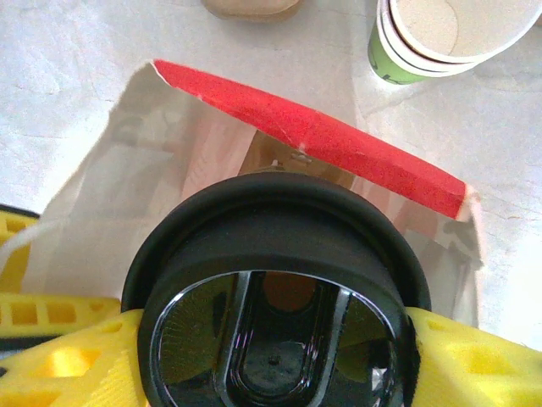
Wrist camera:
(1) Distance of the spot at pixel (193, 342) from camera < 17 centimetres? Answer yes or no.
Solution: yes
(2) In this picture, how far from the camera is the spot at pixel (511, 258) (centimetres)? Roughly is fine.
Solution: approximately 35 centimetres
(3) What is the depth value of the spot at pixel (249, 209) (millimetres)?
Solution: approximately 86 millimetres
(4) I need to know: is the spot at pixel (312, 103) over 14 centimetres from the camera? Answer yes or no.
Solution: yes
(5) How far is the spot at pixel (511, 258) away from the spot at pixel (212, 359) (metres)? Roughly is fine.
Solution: approximately 0.38 metres
